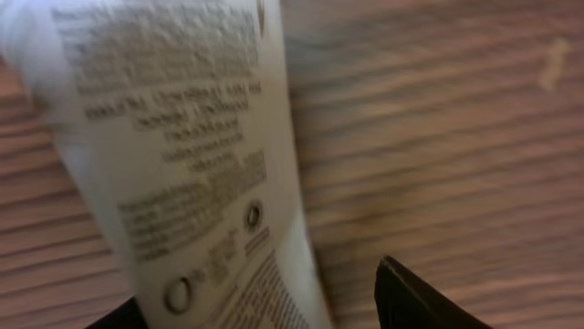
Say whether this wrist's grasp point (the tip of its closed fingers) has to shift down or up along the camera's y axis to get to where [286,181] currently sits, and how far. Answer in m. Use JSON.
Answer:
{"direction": "up", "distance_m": 0.028}

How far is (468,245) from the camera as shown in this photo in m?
0.123

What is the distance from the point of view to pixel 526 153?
0.119 metres

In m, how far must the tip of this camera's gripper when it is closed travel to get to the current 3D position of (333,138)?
0.048

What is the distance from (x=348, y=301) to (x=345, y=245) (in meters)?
0.025

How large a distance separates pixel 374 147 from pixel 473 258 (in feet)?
0.222

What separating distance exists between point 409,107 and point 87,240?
4.82 inches

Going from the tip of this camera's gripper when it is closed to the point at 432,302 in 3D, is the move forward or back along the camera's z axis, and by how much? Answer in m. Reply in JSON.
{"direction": "back", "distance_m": 0.031}

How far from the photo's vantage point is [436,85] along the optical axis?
0.108 metres

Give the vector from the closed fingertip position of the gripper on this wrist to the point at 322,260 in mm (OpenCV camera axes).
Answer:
(13, 3, 20)

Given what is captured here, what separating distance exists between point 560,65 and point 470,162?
50 mm

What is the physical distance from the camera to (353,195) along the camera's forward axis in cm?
11.1

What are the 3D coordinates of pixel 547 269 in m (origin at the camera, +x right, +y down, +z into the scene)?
(0.116, 0.047, 0.132)

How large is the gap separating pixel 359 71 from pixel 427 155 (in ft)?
0.136

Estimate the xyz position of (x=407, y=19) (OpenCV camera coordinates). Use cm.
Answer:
(4.1, -5.0, 10.1)

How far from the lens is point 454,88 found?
0.357 ft

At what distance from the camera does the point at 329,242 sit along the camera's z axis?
0.114 metres

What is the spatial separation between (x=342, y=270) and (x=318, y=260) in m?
0.011

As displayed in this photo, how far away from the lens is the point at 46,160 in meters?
0.094

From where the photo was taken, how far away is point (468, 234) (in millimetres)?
122

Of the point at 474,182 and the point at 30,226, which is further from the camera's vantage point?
the point at 474,182

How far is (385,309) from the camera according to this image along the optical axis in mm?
86

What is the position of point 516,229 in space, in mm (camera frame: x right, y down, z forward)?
(97, 28, 125)
